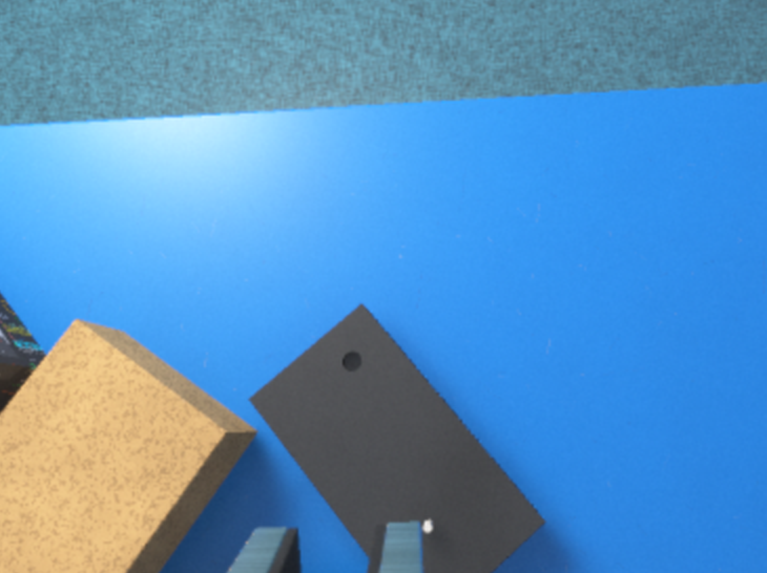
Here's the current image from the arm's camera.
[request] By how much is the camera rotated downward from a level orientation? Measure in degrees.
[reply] 76
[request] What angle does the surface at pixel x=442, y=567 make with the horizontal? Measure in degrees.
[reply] 0
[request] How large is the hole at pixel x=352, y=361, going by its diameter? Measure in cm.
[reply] 1.2
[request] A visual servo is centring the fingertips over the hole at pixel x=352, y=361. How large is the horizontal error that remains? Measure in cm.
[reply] 8.2
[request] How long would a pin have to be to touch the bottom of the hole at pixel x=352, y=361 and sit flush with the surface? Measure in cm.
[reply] 0.6
